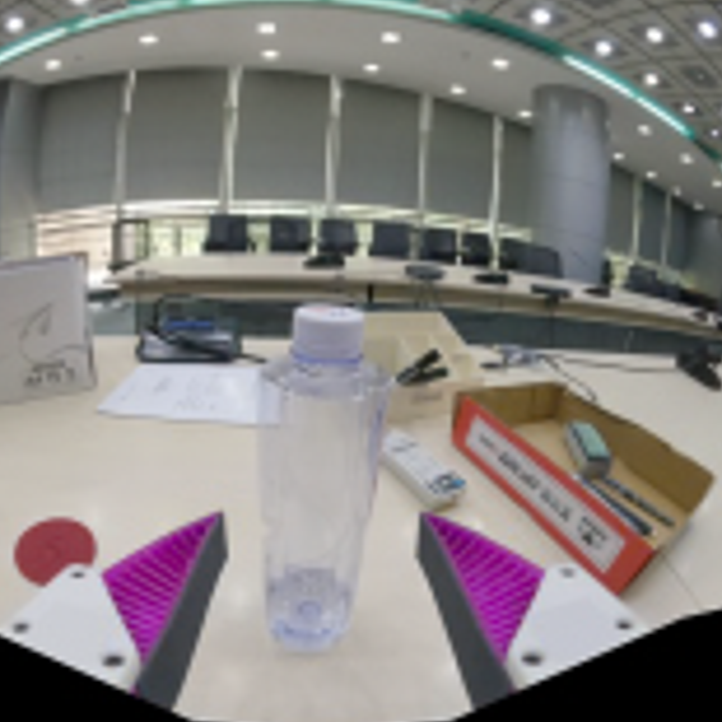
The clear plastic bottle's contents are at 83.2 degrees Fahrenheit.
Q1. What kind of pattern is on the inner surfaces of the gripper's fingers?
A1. They are covered in parallel ridges.

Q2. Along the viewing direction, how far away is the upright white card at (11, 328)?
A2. around 45 cm

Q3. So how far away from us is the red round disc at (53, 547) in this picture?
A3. around 26 cm

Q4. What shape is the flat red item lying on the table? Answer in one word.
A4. Round

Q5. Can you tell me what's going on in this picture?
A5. A gripper with two magenta-lined fingers is positioned around a clear plastic bottle on a pale table in a large conference room.

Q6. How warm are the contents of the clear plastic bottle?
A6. The contents are at 83.2 degrees Fahrenheit.

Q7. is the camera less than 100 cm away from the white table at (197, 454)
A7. yes

